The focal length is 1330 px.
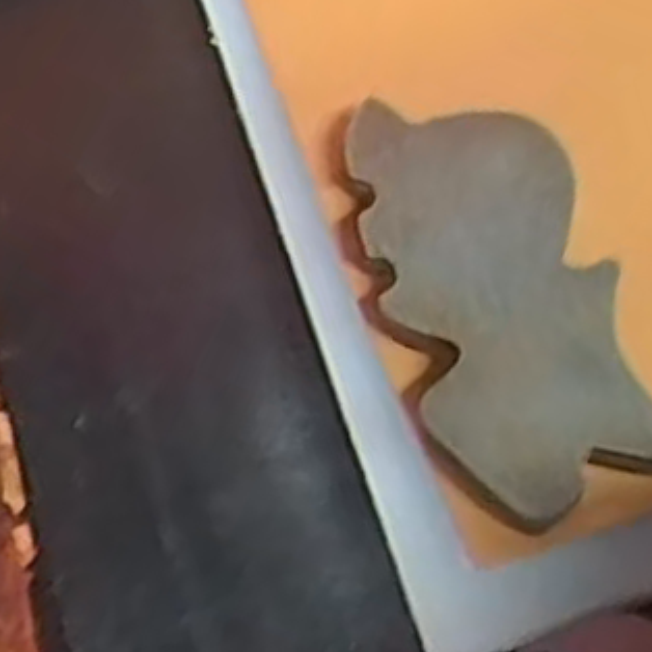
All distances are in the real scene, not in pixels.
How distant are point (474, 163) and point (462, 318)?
80 mm

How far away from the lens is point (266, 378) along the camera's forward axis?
0.626m

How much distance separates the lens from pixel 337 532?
0.588 meters

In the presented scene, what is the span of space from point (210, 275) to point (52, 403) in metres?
0.097

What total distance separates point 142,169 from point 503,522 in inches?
10.42

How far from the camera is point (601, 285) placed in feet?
1.907

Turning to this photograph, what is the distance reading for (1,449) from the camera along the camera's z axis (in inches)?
24.70

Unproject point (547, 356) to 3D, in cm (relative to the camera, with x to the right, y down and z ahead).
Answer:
(9.5, 1.3, 56.6)

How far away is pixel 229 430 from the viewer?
2.038ft

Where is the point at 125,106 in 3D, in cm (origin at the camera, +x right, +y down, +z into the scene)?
(-10.1, -11.0, 68.7)

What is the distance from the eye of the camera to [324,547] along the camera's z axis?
1.926 feet

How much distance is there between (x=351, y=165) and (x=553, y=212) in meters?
0.096

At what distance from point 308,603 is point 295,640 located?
0.057ft

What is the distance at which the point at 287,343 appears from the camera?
2.066ft

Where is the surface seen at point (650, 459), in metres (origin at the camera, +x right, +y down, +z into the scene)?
(0.134, 0.055, 0.540)

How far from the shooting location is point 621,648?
514mm

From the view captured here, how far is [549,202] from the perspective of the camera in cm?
60.3
